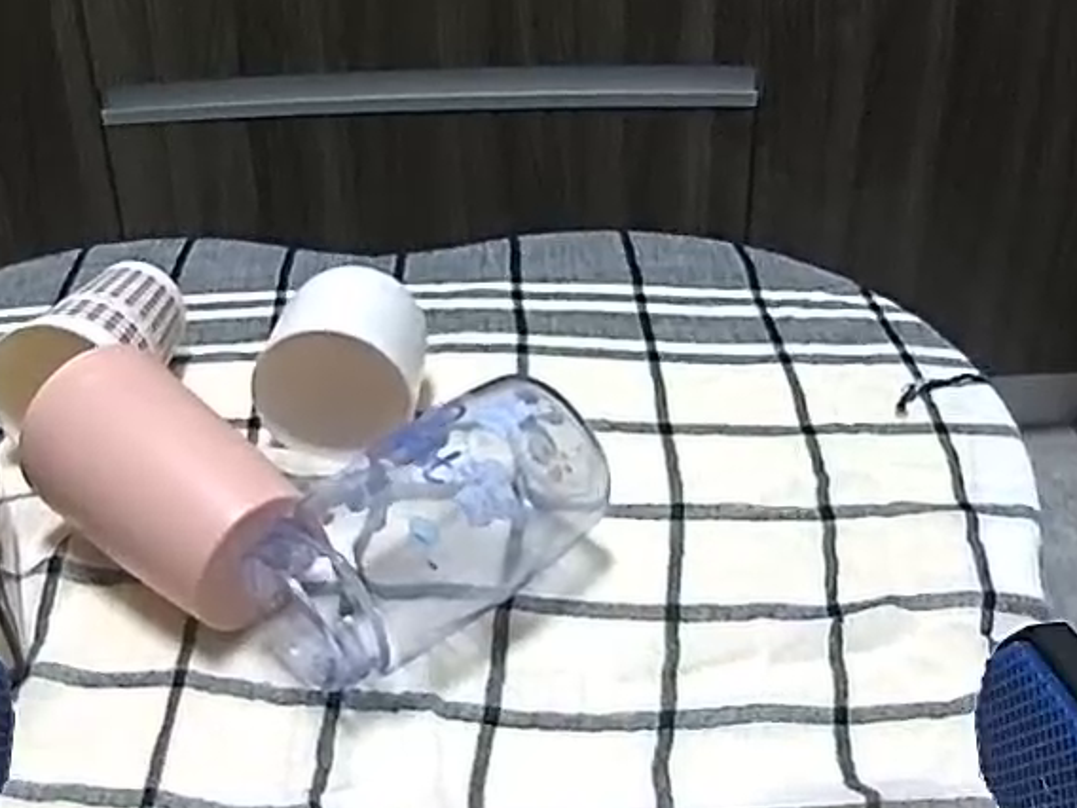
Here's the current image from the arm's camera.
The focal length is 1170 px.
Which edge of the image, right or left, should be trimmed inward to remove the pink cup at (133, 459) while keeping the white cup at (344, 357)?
Left.
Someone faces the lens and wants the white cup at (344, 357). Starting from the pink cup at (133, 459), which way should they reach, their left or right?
Left.
